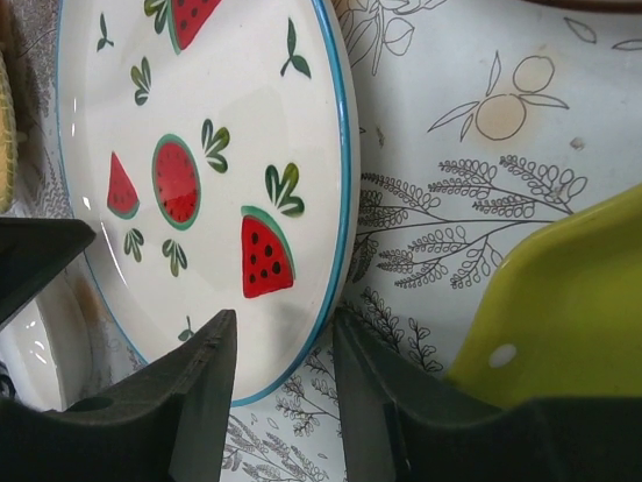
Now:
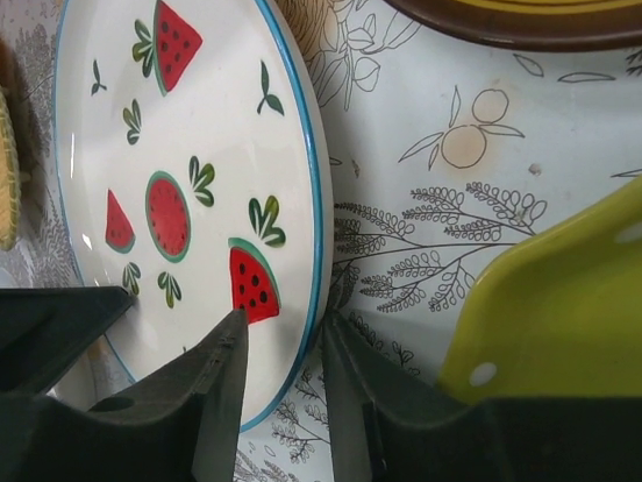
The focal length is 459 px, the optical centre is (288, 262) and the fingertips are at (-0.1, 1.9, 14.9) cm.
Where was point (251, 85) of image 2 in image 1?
[276, 44]
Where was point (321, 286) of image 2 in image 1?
[343, 262]
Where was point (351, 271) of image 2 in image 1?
[369, 245]
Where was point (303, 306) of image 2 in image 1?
[321, 280]
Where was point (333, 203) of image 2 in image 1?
[360, 173]
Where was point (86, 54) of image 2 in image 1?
[91, 6]
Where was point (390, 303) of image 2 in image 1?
[409, 278]
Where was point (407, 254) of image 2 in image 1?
[430, 228]
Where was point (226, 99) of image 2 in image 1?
[243, 59]
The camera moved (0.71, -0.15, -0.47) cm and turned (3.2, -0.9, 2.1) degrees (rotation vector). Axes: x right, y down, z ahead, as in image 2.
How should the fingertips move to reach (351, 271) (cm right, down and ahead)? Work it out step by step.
Match in image 1: (369, 245)
Lens distortion: small
Corrected for the turn = (369, 245) rotated by (-3.2, 0.9, -2.1) degrees = (376, 268)
Parallax in x = 376 - 351 = 25 px
Pixels from centre = 376 - 288 = 88 px
Depth = (focal length * move right - pixels from centre * move ahead) / parallax = (459 * 0.71 - 88 * (-0.47)) / 25 = (325.89 - (-41.36)) / 25 = 367.25 / 25 = 14.7 cm
Right of the camera = (x - centre x) * depth / focal length = (351 - 288) * 14.7 / 459 = 2.0 cm
Down from the camera = (y - centre y) * depth / focal length = (271 - 262) * 14.7 / 459 = 0.3 cm
Offset = (right, down, depth) - fingertips = (2.0, 0.3, 14.7) - (-0.1, 1.9, 14.9) = (2.1, -1.6, -0.2) cm
Is that point where the fingertips would close? maybe
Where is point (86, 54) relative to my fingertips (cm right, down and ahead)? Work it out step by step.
Match in image 1: (91, 6)
Lens distortion: small
Corrected for the turn = (91, 6) rotated by (-3.2, 0.9, -2.1) degrees = (96, 47)
Parallax in x = 96 - 86 = 10 px
Pixels from centre = 96 - 288 = -192 px
Depth = (focal length * move right - pixels from centre * move ahead) / parallax = (459 * 0.71 - (-192) * (-0.47)) / 10 = (325.89 - 90.24) / 10 = 235.65 / 10 = 23.6 cm
Right of the camera ≈ -10.5 cm
Down from the camera ≈ -10.8 cm
Offset = (right, down, depth) - fingertips = (-10.5, -10.8, 23.6) - (-0.1, 1.9, 14.9) = (-10.4, -12.7, 8.7) cm
Is that point where the fingertips would close? no
